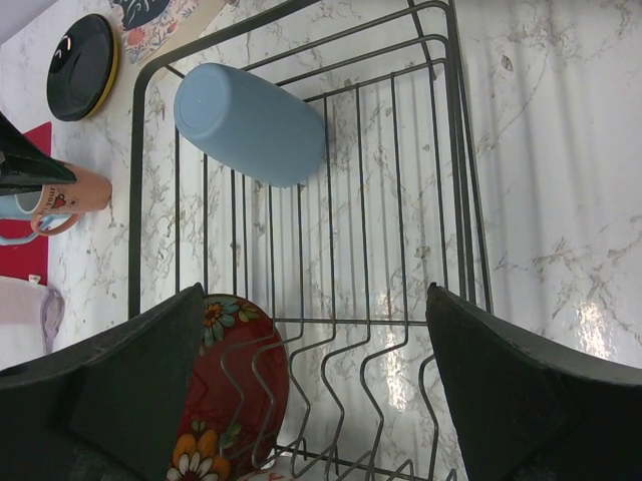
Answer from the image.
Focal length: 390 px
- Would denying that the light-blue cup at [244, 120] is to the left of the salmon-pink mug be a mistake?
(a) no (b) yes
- (a)
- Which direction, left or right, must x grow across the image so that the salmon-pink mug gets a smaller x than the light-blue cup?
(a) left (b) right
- (b)
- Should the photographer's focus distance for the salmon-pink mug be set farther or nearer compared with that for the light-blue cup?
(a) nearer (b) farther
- (b)
